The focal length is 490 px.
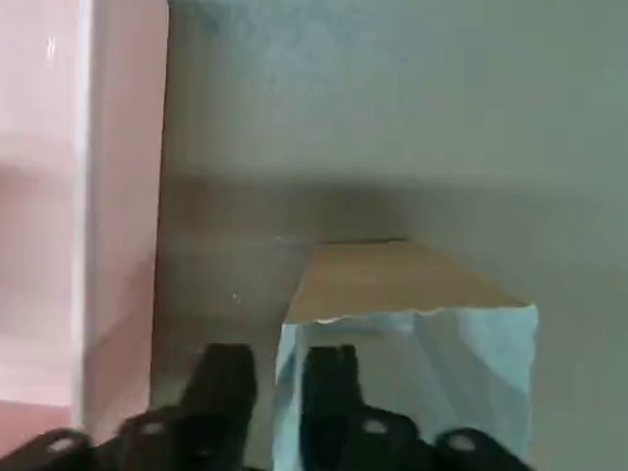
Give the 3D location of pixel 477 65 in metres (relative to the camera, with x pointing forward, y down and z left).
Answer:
(0.229, -0.081, -0.078)

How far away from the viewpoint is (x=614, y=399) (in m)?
0.269

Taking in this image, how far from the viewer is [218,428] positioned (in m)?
0.110

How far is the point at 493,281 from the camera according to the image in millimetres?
254

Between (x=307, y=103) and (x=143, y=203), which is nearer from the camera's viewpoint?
(x=143, y=203)

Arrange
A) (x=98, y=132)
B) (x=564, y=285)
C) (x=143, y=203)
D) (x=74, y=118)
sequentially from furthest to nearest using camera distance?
(x=564, y=285) → (x=74, y=118) → (x=143, y=203) → (x=98, y=132)

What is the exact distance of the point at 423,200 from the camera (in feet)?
0.801

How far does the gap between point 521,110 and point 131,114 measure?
17.7 cm

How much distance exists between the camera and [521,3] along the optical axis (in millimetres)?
223

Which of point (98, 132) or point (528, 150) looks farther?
point (528, 150)

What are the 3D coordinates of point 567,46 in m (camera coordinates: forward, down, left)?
(0.227, -0.090, -0.120)

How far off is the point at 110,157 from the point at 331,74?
0.374ft

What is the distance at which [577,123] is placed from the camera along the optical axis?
0.772ft

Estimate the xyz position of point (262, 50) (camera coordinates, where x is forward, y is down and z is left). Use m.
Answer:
(0.227, -0.088, 0.024)

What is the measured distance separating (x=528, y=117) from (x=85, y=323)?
0.211 meters

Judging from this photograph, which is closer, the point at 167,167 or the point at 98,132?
the point at 98,132

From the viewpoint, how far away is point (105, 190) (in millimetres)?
159

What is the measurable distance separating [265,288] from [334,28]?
0.132m

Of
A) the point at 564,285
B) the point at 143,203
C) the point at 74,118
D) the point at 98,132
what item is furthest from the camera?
the point at 564,285

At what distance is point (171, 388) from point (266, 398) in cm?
5.2

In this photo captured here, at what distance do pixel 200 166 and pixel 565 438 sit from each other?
24.7cm

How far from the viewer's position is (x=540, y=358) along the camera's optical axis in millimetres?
264

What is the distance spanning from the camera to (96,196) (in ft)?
0.496
